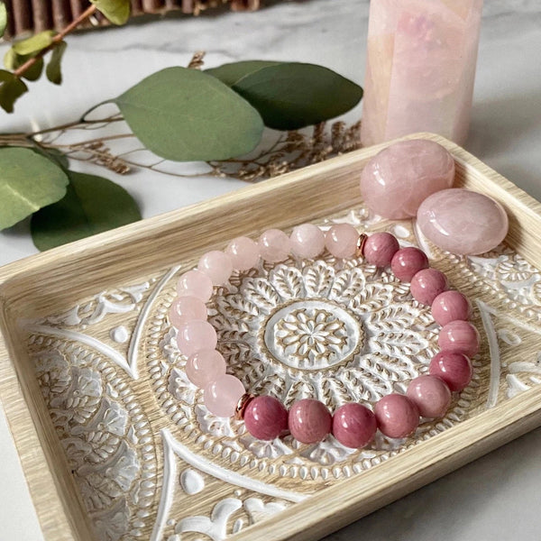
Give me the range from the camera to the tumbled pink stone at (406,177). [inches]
about 11.0 in
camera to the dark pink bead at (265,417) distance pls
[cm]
about 23.3 cm
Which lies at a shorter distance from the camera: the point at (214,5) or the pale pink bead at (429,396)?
the pale pink bead at (429,396)
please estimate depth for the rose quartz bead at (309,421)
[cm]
about 23.1 cm
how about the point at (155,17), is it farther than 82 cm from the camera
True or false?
false
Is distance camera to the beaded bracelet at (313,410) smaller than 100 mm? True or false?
false
